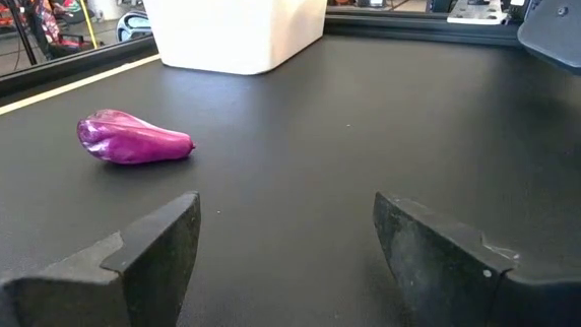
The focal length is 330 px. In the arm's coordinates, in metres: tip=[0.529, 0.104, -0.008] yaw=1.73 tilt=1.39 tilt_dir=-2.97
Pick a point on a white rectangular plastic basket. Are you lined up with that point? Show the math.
White rectangular plastic basket: at (234, 14)
Going straight down, the gripper lands at: (290, 280)
Gap right in the picture ≈ -0.033 m
Gap up in the picture ≈ 0.242 m
Picture right, in the arm's axes = (cos(yaw), sin(yaw)) = (cos(1.73), sin(1.73)) = (-0.159, 0.987)
Picture up, in the arm's axes = (-sin(yaw), cos(yaw)) = (-0.987, -0.159)
Move = gap right * picture right + gap up * picture up = -0.033 * (-0.159, 0.987) + 0.242 * (-0.987, -0.159) = (-0.234, -0.071) m
Goal = tip + move = (0.529, 0.104) + (-0.234, -0.071) = (0.295, 0.033) m
Length of the move = sqrt((-0.234)^2 + (-0.071)^2) = 0.245 m
Lined up (within 0.02 m)? 0.245 >= 0.02, so no
